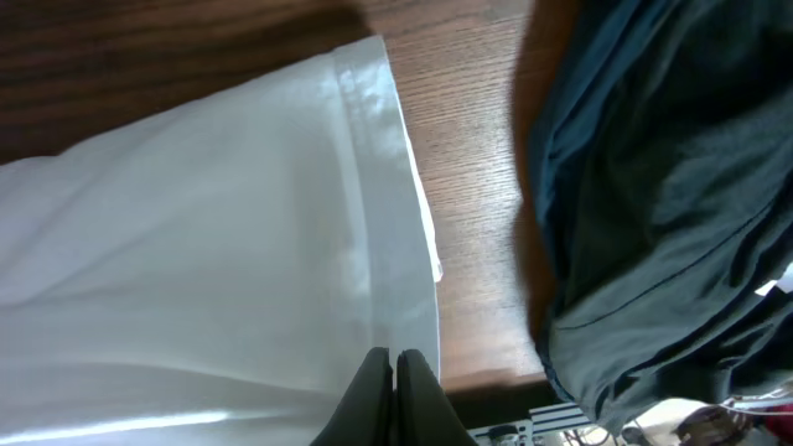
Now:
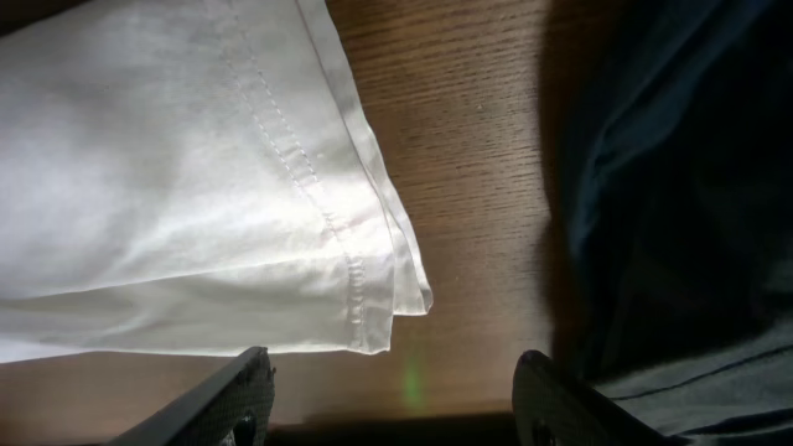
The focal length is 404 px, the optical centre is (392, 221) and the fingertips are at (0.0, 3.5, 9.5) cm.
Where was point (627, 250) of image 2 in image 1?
[574, 217]
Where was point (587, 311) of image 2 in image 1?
[552, 270]
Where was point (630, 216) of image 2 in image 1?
[573, 193]
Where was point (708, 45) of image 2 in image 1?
[602, 83]
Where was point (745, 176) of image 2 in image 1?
[632, 157]
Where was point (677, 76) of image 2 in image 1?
[589, 101]
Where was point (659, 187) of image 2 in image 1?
[589, 172]
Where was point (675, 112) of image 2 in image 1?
[592, 123]
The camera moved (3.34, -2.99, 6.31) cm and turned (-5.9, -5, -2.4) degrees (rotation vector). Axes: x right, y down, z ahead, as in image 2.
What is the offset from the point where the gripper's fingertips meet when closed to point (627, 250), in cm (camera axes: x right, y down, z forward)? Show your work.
In image 1: (574, 217)
Lens distortion: small
Corrected for the turn = (574, 217) rotated by (5.9, 5, 2.4) degrees = (620, 183)
Shift in y = 183 - 250 = -67 px
Pixels from centre = 183 - 221 = -38 px
Depth = (focal length · move down - pixels from centre · move ahead) / shift = (404 · (-2.99) - (-38) · 6.31) / (-67) = (-1207.96 - (-239.78)) / (-67) = -968.18 / (-67) = 14.5 cm
Right of the camera = (x - centre x) · depth / focal length = (627 - 392) · 14.5 / 404 = 8.4 cm
Down from the camera = (y - centre y) · depth / focal length = (250 - 221) · 14.5 / 404 = 1.0 cm
Offset = (right, down, depth) - fingertips = (8.4, 1.0, 14.5) - (0.0, 3.5, 9.5) = (8.4, -2.5, 5.0) cm
Between the fingers? no
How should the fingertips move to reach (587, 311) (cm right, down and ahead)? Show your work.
In image 1: (552, 270)
Lens distortion: small
Corrected for the turn = (552, 270) rotated by (5.9, 5, 2.4) degrees = (591, 237)
Shift in y = 237 - 311 = -74 px
Pixels from centre = 237 - 221 = 16 px
Depth = (focal length · move down - pixels from centre · move ahead) / shift = (404 · (-2.99) - 16 · 6.31) / (-74) = (-1207.96 - 100.96) / (-74) = -1308.92 / (-74) = 17.7 cm
Right of the camera = (x - centre x) · depth / focal length = (587 - 392) · 17.7 / 404 = 8.5 cm
Down from the camera = (y - centre y) · depth / focal length = (311 - 221) · 17.7 / 404 = 3.9 cm
Offset = (right, down, depth) - fingertips = (8.5, 3.9, 17.7) - (0.0, 3.5, 9.5) = (8.5, 0.4, 8.2) cm
Between the fingers? no
